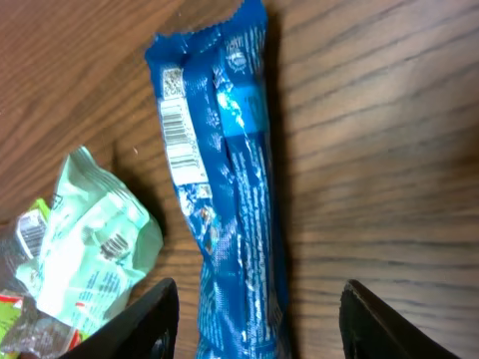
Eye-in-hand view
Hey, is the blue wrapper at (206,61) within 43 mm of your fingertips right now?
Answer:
no
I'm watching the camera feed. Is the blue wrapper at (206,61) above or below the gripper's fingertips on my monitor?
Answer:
above
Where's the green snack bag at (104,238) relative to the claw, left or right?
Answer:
left
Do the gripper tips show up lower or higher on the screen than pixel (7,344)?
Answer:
higher
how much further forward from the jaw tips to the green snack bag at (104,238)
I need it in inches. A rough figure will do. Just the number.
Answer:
3
